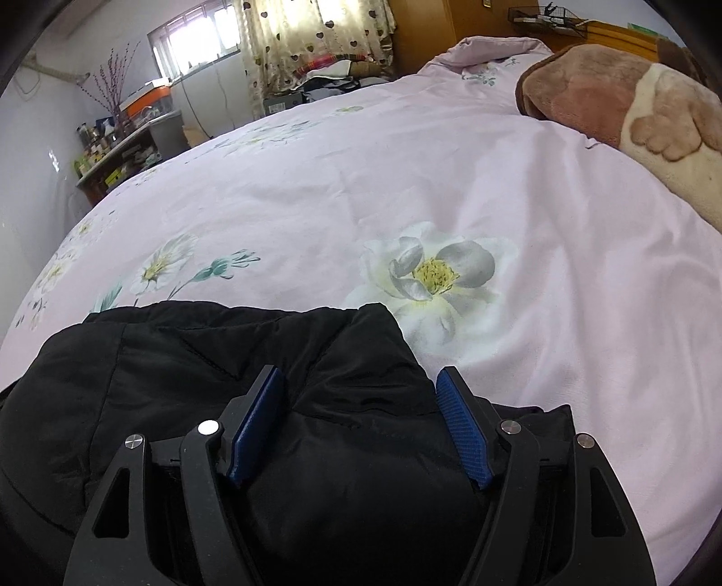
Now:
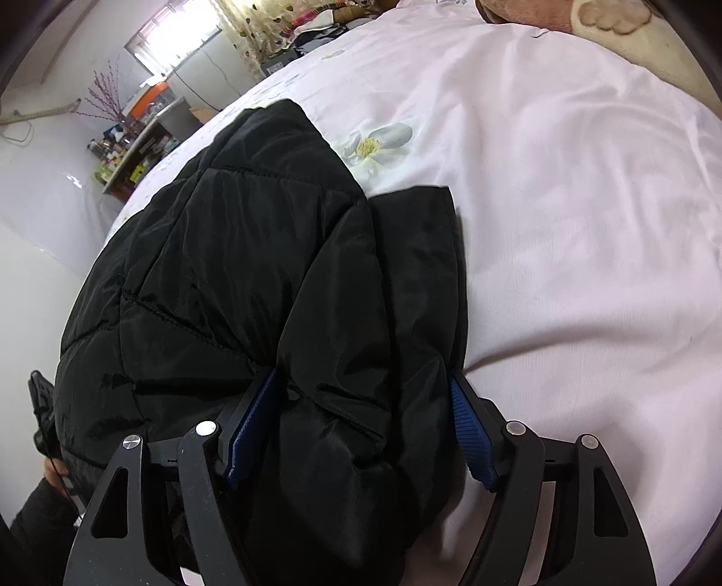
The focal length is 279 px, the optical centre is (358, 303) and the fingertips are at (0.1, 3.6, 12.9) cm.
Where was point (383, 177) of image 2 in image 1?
[464, 343]
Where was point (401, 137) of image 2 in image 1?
[482, 270]
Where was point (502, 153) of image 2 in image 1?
[600, 323]
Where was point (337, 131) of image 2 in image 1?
[379, 224]
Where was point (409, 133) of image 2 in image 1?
[490, 265]
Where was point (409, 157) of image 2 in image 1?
[494, 307]
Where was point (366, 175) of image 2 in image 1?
[440, 331]
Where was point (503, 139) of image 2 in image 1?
[597, 303]
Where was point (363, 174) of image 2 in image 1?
[435, 330]
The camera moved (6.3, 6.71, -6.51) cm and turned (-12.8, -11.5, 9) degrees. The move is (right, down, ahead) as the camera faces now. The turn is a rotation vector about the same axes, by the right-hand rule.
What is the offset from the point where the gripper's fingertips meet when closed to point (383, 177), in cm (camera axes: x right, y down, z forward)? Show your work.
Same point in image 1: (464, 343)
Lens distortion: small
Without the rotation = (464, 343) rotated by (12.8, 11.5, -9) degrees = (535, 258)
Disparity in x = 535 - 383 = 152 px
Pixels from centre = 535 - 358 = 177 px
Depth = (focal length × move right - pixels from centre × move ahead) / disparity = (279 × 6.3 - 177 × (-6.51)) / 152 = (1757.7 - (-1152.27)) / 152 = 2909.97 / 152 = 19.1 cm
Right of the camera ≈ 1.8 cm
Down from the camera ≈ -9.4 cm
Offset = (right, down, depth) - fingertips = (1.8, -9.4, 19.1) - (0.1, 3.6, 12.9) = (1.7, -13.0, 6.2) cm
Between the fingers? no
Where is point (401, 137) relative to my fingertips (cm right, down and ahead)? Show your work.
Same point in image 1: (482, 270)
Lens distortion: significant, but it mostly cancels in the depth
Without the rotation = (482, 270) rotated by (12.8, 11.5, -9) degrees = (554, 167)
Disparity in x = 554 - 401 = 153 px
Pixels from centre = 554 - 358 = 196 px
Depth = (focal length × move right - pixels from centre × move ahead) / disparity = (279 × 6.3 - 196 × (-6.51)) / 153 = (1757.7 - (-1275.96)) / 153 = 3033.66 / 153 = 19.8 cm
Right of the camera ≈ 3.5 cm
Down from the camera ≈ -13.7 cm
Offset = (right, down, depth) - fingertips = (3.5, -13.7, 19.8) - (0.1, 3.6, 12.9) = (3.4, -17.3, 6.9) cm
Between the fingers? no
